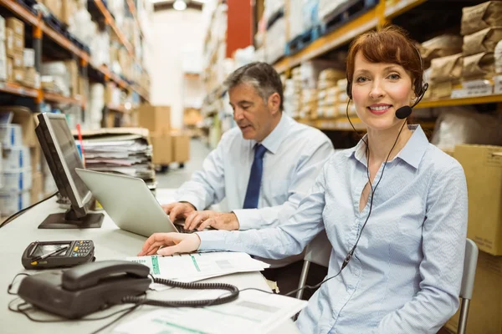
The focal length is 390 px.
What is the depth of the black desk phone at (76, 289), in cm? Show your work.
Edges: (18, 295), (149, 269)
Physical size across the view ≈ 23.8 cm
Apparent size = √((149 - 18)² + (295 - 269)²) = 134 px
Depth = focal length × physical size / apparent size = 390 × 23.8 / 134 = 69.3 cm
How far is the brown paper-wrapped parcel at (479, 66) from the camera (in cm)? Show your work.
Edges: (462, 66), (494, 66)
Physical size across the view ≈ 12.5 cm
Apparent size = 494 - 462 = 32 px
Depth = focal length × physical size / apparent size = 390 × 12.5 / 32 = 152.3 cm
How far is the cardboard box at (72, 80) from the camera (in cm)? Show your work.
Edges: (70, 59), (76, 94)
Physical size across the view ≈ 35.6 cm
Apparent size = √((76 - 70)² + (94 - 59)²) = 36 px
Depth = focal length × physical size / apparent size = 390 × 35.6 / 36 = 385.7 cm
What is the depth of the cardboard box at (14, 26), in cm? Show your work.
Edges: (5, 21), (24, 30)
Physical size across the view ≈ 14.1 cm
Apparent size = √((24 - 5)² + (30 - 21)²) = 21 px
Depth = focal length × physical size / apparent size = 390 × 14.1 / 21 = 261.9 cm
